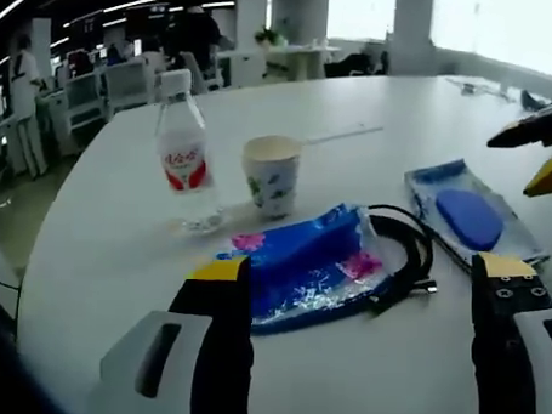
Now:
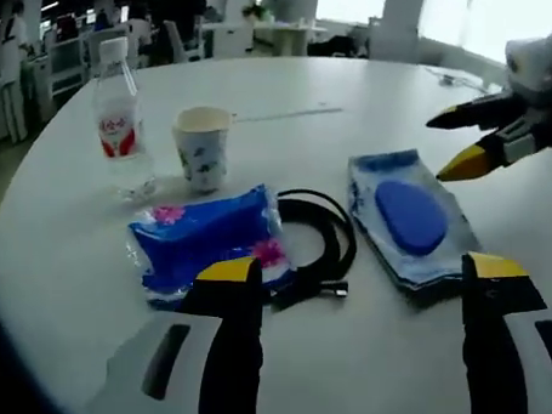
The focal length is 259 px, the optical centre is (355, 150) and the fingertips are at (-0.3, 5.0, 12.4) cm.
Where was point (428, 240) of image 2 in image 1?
[490, 238]
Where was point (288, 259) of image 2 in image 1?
[384, 267]
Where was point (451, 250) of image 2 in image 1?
[511, 245]
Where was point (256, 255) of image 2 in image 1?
[352, 268]
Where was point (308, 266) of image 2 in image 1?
[399, 271]
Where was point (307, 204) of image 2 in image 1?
[384, 219]
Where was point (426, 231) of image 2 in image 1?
[486, 230]
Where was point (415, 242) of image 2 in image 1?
[479, 240]
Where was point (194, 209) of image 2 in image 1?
[273, 234]
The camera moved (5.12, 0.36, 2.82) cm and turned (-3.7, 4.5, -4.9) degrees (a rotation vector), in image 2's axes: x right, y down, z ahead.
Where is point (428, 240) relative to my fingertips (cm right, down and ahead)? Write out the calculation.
In image 1: (490, 238)
Lens distortion: too large to triangulate
Depth ≈ 24.4 cm
Right of the camera ≈ 7.5 cm
Down from the camera ≈ 9.2 cm
From the fingertips = (right, down, depth) - fingertips = (7.5, 9.2, 24.4) - (-0.3, 5.0, 12.4) = (7.8, 4.2, 12.0) cm
Between the fingers? no
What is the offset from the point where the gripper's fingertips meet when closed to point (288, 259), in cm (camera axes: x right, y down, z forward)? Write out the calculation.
In image 1: (384, 267)
Lens distortion: too large to triangulate
Depth ≈ 17.9 cm
Right of the camera ≈ -5.1 cm
Down from the camera ≈ 8.3 cm
From the fingertips = (right, down, depth) - fingertips = (-5.1, 8.3, 17.9) - (-0.3, 5.0, 12.4) = (-4.8, 3.3, 5.5) cm
Between the fingers? no
